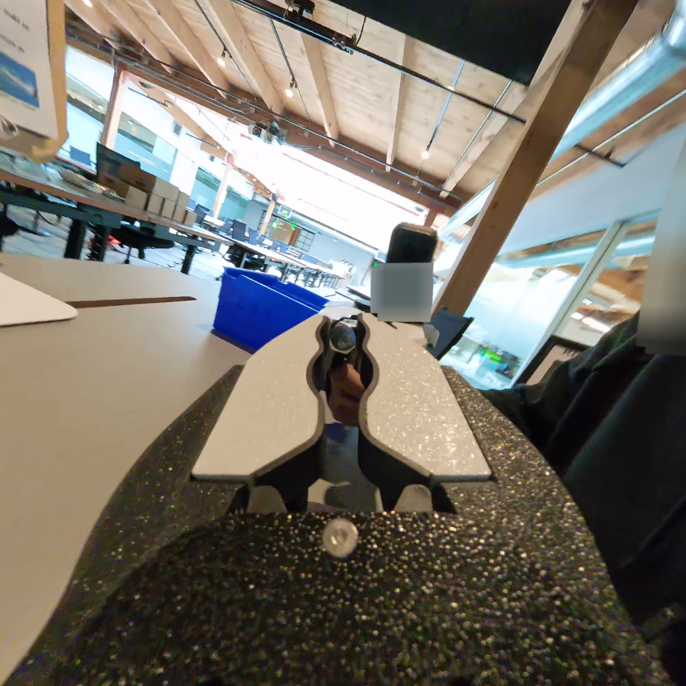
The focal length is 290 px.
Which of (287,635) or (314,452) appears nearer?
(287,635)

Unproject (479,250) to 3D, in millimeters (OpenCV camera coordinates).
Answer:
(805, -547, 1699)

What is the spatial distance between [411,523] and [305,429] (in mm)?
33

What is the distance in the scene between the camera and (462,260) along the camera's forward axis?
1.719 meters

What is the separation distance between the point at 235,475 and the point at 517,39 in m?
2.614

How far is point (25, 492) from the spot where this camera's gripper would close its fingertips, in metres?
0.186

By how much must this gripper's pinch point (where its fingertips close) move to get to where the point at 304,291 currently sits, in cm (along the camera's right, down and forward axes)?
(-8.6, -10.7, 50.0)

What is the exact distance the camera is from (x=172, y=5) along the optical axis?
408.4cm

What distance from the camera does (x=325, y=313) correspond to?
0.663ft

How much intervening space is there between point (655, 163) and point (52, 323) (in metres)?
3.915

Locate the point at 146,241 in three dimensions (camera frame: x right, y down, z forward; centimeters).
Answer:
(-165.7, -85.5, 242.9)

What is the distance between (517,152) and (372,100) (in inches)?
150.38

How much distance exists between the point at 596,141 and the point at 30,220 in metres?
6.493

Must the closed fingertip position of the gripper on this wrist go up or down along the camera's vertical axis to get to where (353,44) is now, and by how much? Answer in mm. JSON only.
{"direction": "up", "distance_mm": 2993}

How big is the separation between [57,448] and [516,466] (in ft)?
0.809

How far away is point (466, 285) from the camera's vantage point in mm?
1746

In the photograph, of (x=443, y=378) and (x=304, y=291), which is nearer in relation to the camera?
(x=443, y=378)

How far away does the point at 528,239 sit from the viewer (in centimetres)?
408.6

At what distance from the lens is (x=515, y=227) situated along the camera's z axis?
4.691m

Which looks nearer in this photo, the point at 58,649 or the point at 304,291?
the point at 58,649

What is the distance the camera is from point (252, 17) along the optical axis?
3751 millimetres

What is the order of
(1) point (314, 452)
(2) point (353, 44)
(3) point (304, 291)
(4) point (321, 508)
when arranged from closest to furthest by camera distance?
(1) point (314, 452) < (4) point (321, 508) < (3) point (304, 291) < (2) point (353, 44)

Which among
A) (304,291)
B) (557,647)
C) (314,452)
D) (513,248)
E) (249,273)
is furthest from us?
(513,248)

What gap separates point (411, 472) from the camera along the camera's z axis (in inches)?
2.56

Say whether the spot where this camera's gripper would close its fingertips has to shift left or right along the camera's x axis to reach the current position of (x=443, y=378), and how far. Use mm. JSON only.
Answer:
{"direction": "right", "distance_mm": 33}

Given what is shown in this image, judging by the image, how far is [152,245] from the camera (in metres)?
2.507

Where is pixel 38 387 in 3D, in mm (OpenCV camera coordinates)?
(-226, 33, 214)
